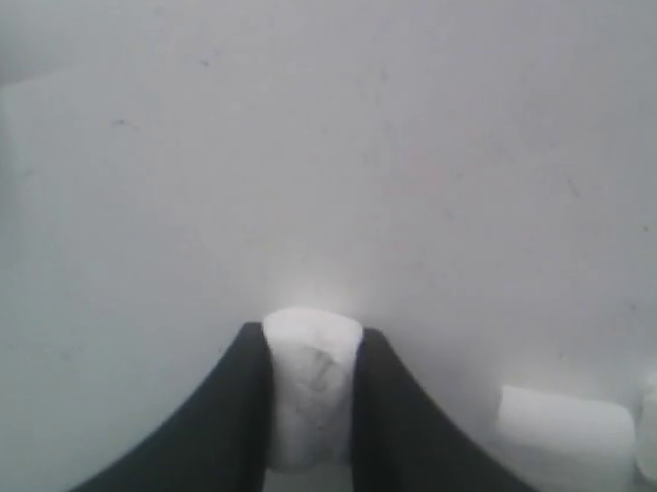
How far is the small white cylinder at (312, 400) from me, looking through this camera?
approximately 11.1 cm

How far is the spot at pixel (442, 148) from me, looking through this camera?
approximately 11.8 cm

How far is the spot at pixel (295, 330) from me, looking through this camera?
approximately 11.3 cm

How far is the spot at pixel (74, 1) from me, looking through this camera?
approximately 11.5 cm

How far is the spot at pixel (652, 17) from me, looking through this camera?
approximately 11.3 cm

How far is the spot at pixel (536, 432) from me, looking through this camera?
approximately 10.9 cm

